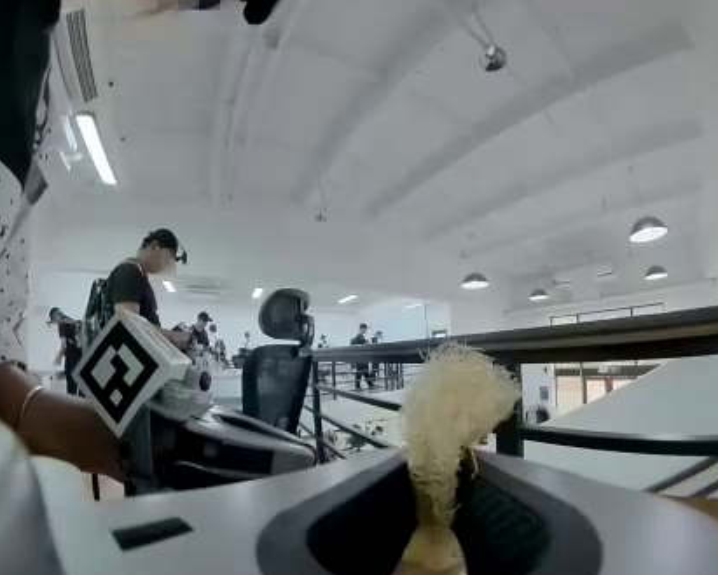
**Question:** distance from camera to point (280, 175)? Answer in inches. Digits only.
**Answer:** 164

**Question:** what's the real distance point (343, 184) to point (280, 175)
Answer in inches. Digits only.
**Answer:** 42

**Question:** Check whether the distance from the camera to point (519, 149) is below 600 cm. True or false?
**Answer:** true

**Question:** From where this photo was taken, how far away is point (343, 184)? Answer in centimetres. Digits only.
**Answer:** 461

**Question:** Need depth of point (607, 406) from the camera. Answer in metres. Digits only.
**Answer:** 1.18

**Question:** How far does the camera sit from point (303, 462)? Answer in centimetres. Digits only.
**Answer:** 19

